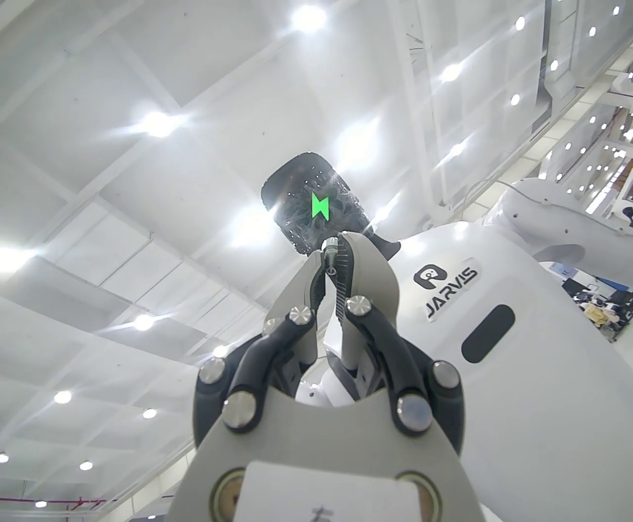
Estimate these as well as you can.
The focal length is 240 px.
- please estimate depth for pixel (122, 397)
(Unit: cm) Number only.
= 468.9
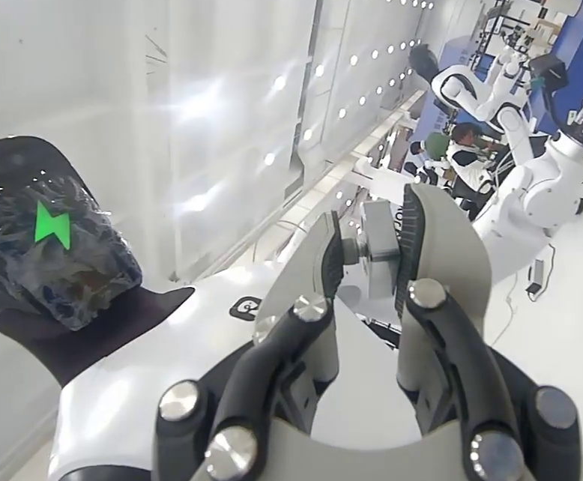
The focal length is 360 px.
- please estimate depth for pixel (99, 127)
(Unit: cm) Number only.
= 364.6
